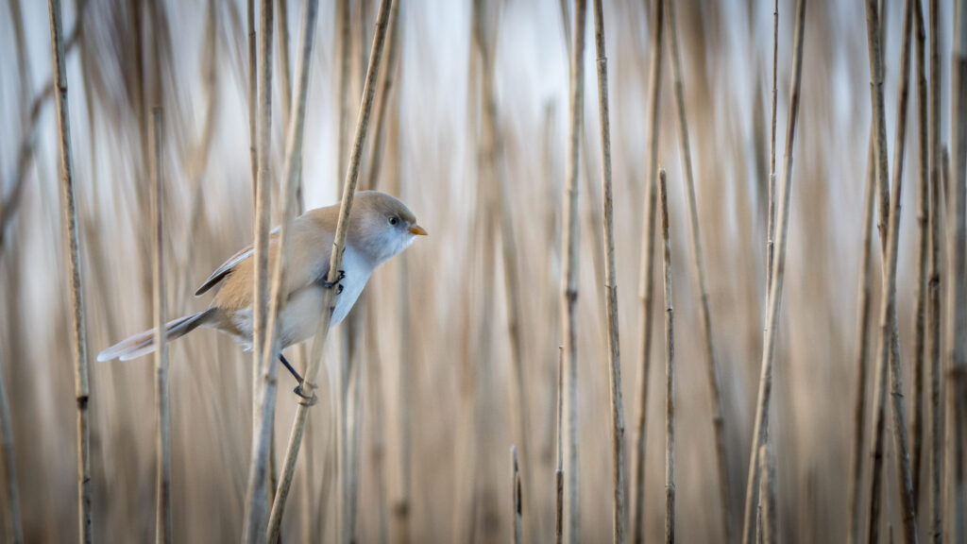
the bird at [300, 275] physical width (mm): 64
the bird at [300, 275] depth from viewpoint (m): 0.345
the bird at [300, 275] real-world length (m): 0.145
